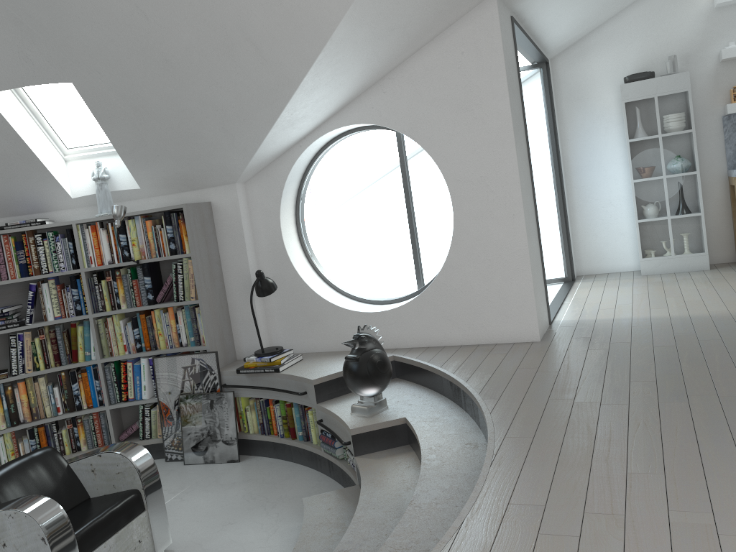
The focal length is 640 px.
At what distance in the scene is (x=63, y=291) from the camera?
5.19 meters

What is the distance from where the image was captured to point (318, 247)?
2578 centimetres

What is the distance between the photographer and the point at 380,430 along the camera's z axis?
3.86 m

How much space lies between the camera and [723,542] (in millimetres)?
1878

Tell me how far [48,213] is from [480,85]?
12.2 ft

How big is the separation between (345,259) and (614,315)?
20.8 metres

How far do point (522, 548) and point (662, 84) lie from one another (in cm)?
569

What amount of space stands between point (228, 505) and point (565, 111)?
17.7ft

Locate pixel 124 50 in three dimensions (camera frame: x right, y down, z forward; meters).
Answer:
(-1.49, -1.27, 3.91)

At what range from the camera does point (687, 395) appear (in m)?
3.11

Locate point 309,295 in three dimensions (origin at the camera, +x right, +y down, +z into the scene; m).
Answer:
(-0.48, 0.32, 5.23)

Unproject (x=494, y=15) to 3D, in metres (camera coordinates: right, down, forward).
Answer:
(0.87, -1.66, 4.39)

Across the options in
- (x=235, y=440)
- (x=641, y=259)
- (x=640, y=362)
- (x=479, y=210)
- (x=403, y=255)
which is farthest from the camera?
(x=403, y=255)

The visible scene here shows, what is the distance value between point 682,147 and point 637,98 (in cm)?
2253

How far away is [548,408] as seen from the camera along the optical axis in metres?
3.19

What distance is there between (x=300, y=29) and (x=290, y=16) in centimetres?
10

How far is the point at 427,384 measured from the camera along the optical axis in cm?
442

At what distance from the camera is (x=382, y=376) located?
397cm

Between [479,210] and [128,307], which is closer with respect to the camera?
[479,210]

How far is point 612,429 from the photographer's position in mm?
2817

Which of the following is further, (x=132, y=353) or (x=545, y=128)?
(x=545, y=128)

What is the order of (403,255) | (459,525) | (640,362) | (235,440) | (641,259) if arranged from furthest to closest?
(403,255) → (641,259) → (235,440) → (640,362) → (459,525)

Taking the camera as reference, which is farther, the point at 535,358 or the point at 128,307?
the point at 128,307
